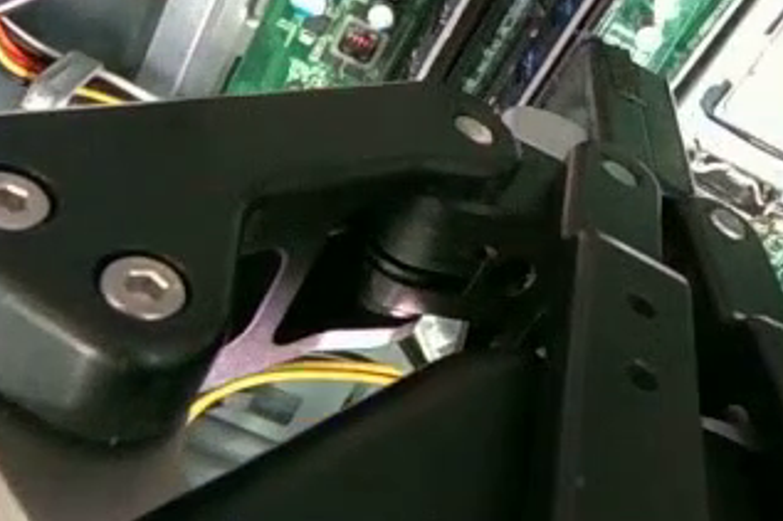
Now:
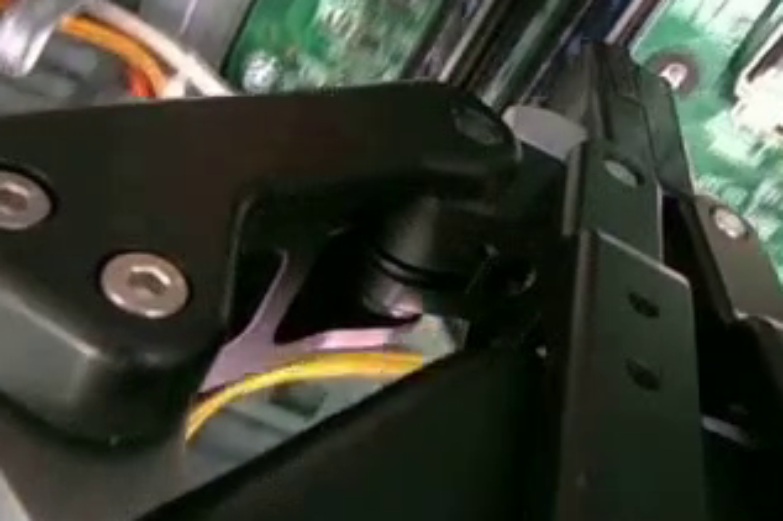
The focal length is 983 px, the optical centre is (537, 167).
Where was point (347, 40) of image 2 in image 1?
hidden
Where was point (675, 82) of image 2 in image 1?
hidden
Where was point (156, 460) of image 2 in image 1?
on the gripper
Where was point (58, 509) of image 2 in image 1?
on the gripper
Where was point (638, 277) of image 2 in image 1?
on the gripper
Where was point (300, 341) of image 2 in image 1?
on the gripper
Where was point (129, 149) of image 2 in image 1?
on the gripper
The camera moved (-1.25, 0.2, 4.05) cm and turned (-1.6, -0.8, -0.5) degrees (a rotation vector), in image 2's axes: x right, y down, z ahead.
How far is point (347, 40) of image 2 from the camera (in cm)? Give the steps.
Match in image 1: hidden, so can't triangulate
Depth by eye ≈ 20.0 cm
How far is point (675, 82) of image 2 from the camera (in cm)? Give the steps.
Match in image 1: hidden, so can't triangulate
Depth by eye ≈ 20.3 cm
